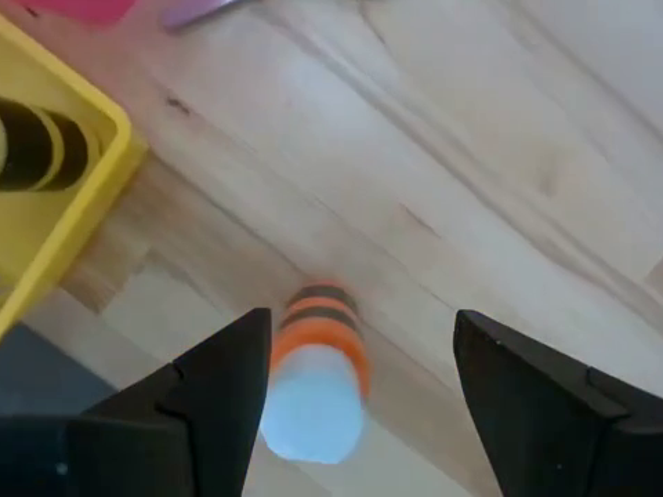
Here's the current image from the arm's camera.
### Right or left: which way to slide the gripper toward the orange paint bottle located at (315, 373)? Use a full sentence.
Relative to the gripper, the orange paint bottle located at (315, 373) is on the left.

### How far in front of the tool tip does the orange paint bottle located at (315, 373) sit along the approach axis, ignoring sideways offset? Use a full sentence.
Looking down the gripper's axis, the fingertips are behind the orange paint bottle located at (315, 373) by 0.6 centimetres.

